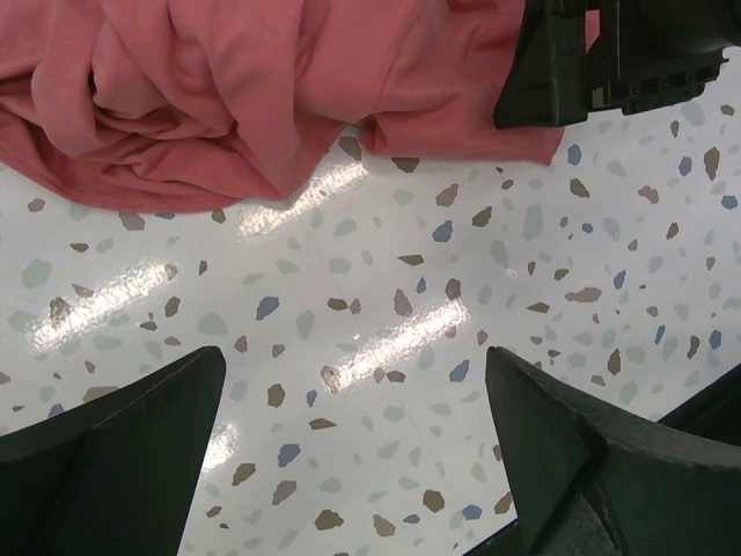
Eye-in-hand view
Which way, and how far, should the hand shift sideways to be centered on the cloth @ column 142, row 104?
11.3 cm left.

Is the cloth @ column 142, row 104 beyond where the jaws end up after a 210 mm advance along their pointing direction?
No.

